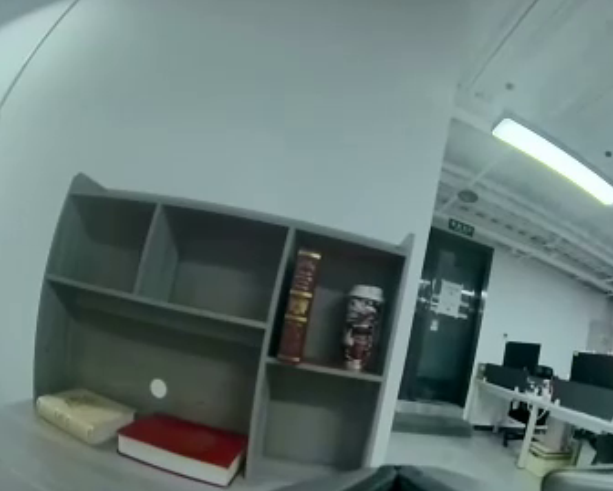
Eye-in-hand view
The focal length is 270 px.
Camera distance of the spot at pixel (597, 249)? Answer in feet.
It's 7.6 ft away.
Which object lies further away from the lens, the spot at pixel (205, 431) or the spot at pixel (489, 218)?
The spot at pixel (489, 218) is more distant.
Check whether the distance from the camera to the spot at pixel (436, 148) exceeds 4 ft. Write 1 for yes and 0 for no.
0
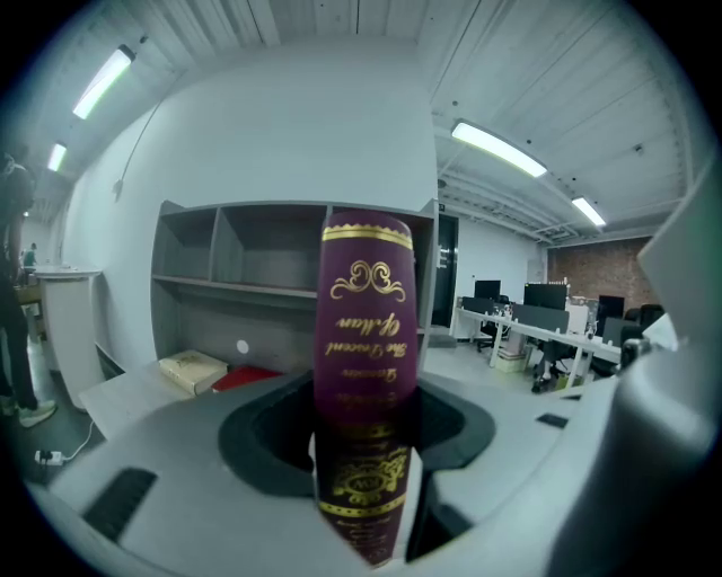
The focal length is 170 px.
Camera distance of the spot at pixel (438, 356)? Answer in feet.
It's 8.0 ft away.
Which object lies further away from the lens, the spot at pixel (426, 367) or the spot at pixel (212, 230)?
The spot at pixel (426, 367) is more distant.
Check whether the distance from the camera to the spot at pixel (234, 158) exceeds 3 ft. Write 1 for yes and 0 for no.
0
